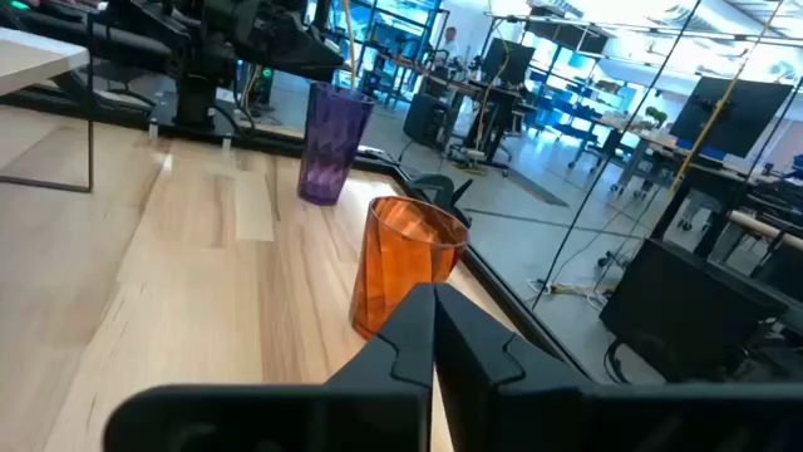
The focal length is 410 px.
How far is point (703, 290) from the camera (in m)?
2.02
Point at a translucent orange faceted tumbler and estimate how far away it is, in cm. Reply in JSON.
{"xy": [405, 256], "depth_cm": 31.8}
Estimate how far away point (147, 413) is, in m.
0.04
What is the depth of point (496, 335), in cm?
7.4
